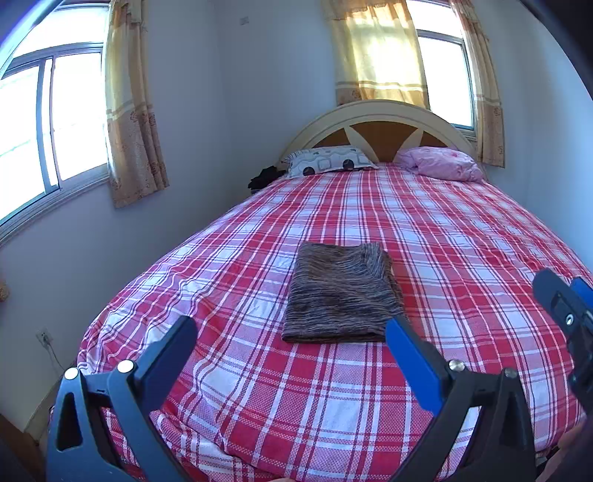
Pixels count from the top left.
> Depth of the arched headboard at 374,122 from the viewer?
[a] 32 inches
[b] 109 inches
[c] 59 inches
[c] 59 inches
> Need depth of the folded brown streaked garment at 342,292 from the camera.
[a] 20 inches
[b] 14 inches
[b] 14 inches
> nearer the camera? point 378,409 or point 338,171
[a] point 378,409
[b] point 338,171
[a] point 378,409
